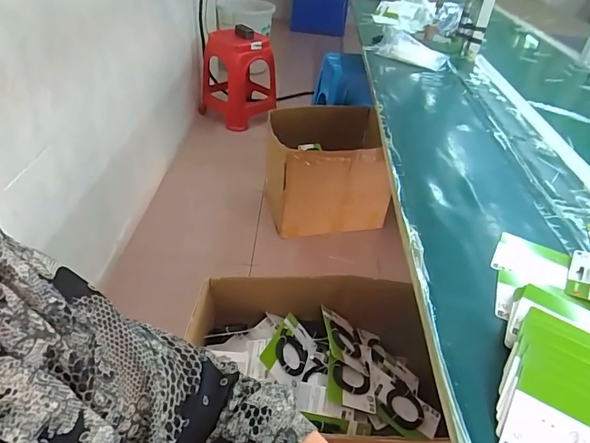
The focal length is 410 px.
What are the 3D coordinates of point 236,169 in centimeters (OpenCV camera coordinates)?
(-32.0, -28.4, 225.6)

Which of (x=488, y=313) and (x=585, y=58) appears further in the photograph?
(x=585, y=58)

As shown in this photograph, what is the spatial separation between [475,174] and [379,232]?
3.194 ft

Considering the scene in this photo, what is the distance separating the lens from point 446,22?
1842 mm

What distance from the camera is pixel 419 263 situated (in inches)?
24.13

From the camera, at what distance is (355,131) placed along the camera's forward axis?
5.784 ft

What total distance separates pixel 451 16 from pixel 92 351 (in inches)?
78.94

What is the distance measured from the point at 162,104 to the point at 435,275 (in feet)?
5.334

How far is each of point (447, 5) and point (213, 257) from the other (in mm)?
1608

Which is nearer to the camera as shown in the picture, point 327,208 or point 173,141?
point 327,208

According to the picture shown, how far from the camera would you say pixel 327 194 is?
1.671 meters

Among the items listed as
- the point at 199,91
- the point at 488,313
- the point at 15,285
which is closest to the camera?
the point at 15,285

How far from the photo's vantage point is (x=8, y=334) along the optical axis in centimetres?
18.0

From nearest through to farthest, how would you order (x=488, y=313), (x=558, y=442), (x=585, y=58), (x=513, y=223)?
1. (x=558, y=442)
2. (x=488, y=313)
3. (x=513, y=223)
4. (x=585, y=58)

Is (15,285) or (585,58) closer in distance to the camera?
(15,285)

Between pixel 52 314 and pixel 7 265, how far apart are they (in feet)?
0.109

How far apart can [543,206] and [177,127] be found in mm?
1689

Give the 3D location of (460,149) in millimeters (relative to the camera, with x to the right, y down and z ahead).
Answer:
(386, -167, 942)

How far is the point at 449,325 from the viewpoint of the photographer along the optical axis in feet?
1.734

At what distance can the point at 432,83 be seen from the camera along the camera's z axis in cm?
138.1

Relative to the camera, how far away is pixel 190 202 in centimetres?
231.5

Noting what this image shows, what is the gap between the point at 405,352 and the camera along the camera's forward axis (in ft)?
3.654

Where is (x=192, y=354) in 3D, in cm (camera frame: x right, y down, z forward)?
(-7.9, 10.3, 32.2)
